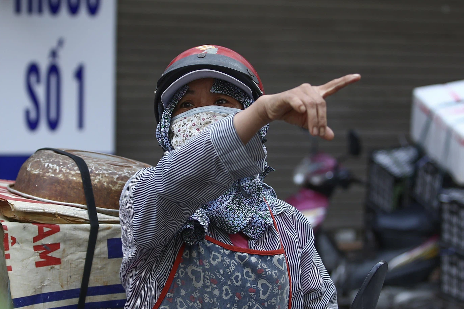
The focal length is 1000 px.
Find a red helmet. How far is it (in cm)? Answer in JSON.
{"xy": [206, 69], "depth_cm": 206.1}
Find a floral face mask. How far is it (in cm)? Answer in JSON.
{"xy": [196, 122], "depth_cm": 207.7}
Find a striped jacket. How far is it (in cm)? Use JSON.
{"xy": [186, 195], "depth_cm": 186.8}
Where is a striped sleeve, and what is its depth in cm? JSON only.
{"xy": [311, 306], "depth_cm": 211.0}
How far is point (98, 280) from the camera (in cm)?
220.7
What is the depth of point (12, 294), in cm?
212.7
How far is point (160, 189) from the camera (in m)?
1.88
